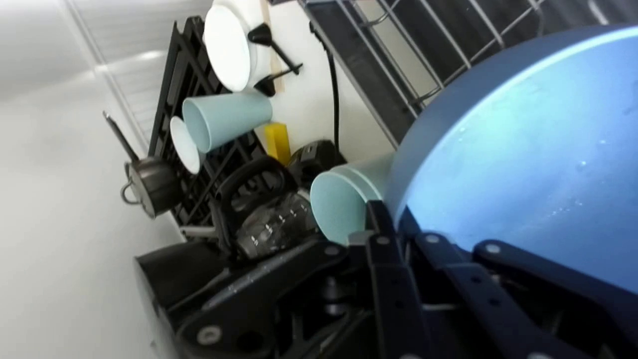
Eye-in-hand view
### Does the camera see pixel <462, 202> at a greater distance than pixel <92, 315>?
Nope.

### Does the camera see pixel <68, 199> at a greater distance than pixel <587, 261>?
Yep.

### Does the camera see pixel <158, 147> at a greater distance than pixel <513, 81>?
Yep.

